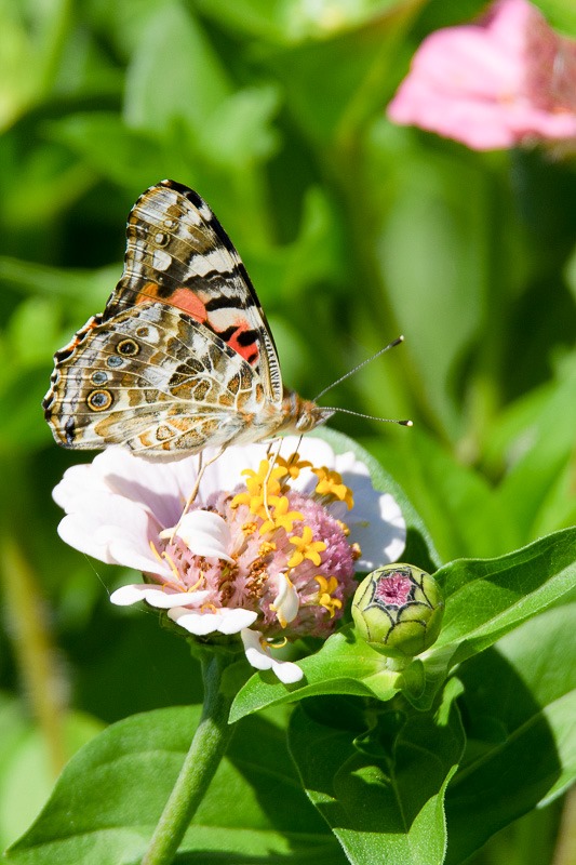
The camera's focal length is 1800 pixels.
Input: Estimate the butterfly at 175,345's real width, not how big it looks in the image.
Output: about 3.2 centimetres
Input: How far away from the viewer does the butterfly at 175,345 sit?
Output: about 21.9 centimetres
